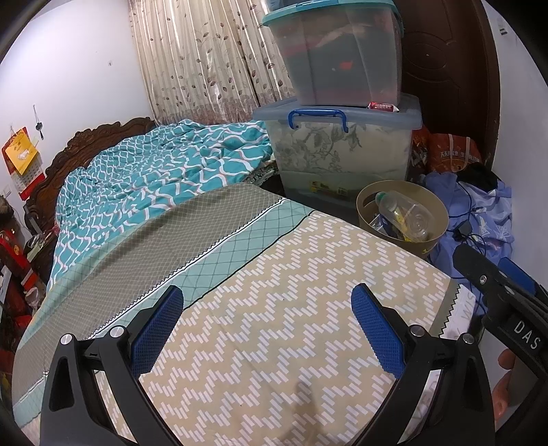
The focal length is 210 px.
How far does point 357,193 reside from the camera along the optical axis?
0.52 m

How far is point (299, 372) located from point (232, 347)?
0.09m

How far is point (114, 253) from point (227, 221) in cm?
32.2

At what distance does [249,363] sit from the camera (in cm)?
20.5

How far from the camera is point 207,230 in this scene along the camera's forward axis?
441 mm

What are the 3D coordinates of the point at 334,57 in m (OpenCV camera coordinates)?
(0.162, -0.424, 0.364)

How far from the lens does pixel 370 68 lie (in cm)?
34.0

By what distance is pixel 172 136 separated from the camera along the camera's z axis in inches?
54.61

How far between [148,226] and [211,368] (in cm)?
40.2

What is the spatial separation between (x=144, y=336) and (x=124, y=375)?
2.4 cm

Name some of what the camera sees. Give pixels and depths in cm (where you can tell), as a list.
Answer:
- teal quilt (164, 171): 88.6 cm
- zigzag bedsheet (274, 308): 25.8 cm
- clear plastic bottle (404, 212)
- tan round bin (438, 219): 35.1 cm
- dark door (445, 68)

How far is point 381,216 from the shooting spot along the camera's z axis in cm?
39.6

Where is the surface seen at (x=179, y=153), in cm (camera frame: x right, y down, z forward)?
(-52.4, -46.0, 111.1)

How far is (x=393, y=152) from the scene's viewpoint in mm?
400

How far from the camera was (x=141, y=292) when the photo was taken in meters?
0.33

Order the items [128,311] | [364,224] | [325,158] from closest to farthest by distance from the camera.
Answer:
[128,311] < [364,224] < [325,158]

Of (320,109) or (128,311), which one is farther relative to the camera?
(320,109)

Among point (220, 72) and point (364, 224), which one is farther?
point (220, 72)
